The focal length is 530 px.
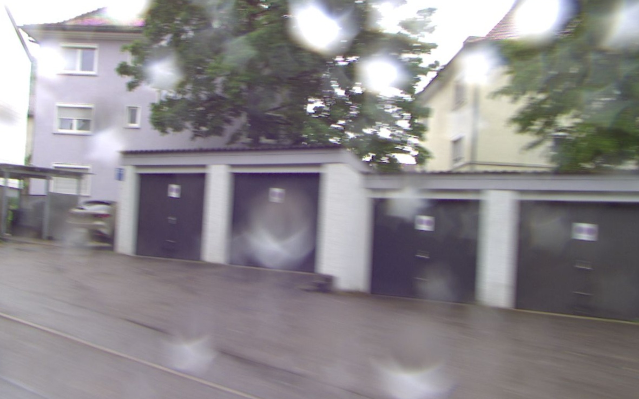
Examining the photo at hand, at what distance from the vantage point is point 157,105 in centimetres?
2155

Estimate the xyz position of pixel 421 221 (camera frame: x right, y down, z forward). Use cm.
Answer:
(221, 47, 1208)

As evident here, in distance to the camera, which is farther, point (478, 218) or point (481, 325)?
point (478, 218)

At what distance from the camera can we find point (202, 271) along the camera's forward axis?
35.4 feet

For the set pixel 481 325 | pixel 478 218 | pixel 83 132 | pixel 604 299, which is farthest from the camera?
pixel 83 132

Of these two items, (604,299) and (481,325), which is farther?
(604,299)

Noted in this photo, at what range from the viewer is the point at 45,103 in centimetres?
2413

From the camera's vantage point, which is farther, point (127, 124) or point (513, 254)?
point (127, 124)

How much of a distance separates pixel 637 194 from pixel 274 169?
22.8ft

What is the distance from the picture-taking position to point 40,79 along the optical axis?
79.4 feet

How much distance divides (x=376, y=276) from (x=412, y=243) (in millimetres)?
1071

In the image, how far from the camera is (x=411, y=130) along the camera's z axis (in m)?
18.5

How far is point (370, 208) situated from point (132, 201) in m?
6.18

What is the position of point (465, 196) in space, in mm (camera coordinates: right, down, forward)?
(3017, -42, 11673)

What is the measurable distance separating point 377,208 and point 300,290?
139 inches

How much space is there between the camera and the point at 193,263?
1237cm

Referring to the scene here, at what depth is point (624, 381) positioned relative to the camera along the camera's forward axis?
6.06m

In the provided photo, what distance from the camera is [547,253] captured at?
1113 centimetres

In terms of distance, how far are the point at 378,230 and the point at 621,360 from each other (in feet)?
19.5

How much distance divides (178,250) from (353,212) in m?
4.54

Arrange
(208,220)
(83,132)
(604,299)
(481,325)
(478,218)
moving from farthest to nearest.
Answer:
(83,132)
(208,220)
(478,218)
(604,299)
(481,325)

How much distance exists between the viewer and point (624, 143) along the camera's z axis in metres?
13.2

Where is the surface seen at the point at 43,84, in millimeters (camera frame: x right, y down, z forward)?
(-13082, -5301, 24209)
